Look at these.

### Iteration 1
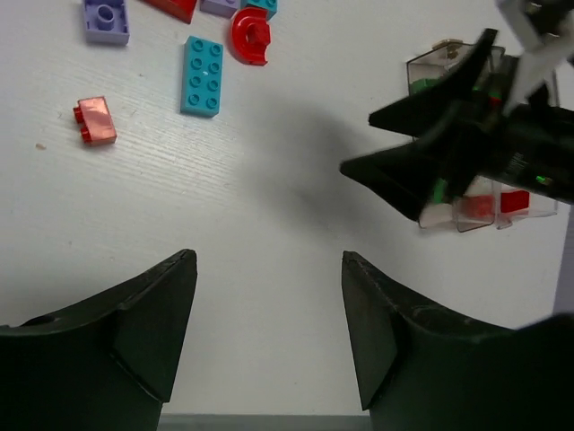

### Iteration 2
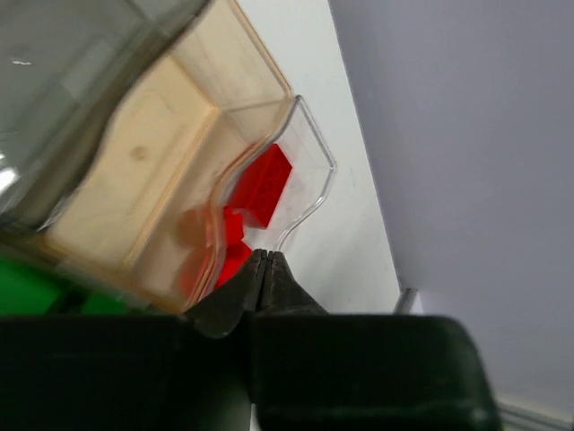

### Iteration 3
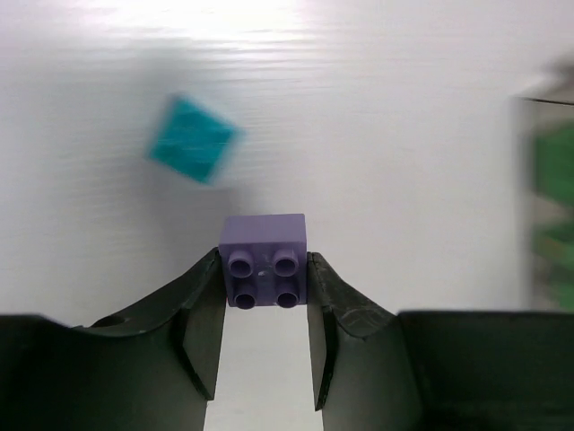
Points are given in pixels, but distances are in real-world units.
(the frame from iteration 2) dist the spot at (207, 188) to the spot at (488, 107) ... 37.2 cm
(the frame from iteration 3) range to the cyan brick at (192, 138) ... 16.0 cm
